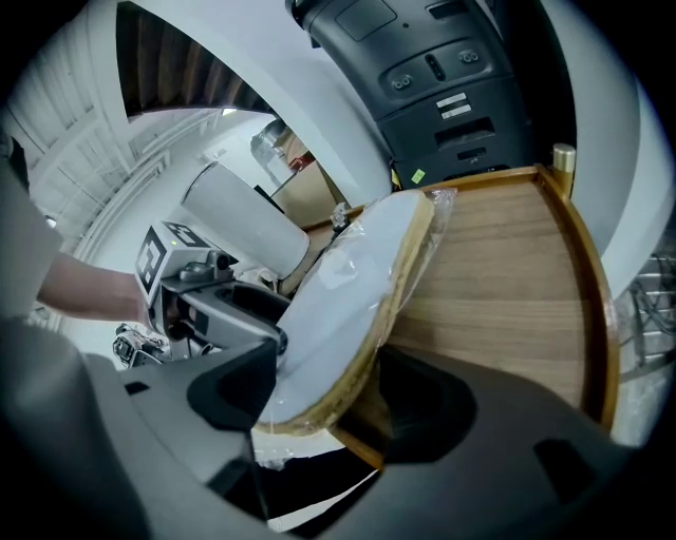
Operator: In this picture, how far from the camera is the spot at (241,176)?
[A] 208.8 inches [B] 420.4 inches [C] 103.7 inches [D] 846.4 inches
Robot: [C] 103.7 inches
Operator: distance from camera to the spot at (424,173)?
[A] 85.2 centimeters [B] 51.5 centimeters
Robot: [B] 51.5 centimeters
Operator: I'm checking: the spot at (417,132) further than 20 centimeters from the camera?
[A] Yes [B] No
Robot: [A] Yes
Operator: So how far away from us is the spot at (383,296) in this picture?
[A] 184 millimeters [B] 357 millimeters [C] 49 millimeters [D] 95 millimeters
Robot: [D] 95 millimeters
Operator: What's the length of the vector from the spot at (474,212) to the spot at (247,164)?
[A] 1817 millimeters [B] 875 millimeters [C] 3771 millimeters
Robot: [C] 3771 millimeters
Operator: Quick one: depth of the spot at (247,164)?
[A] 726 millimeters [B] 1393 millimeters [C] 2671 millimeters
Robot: [C] 2671 millimeters
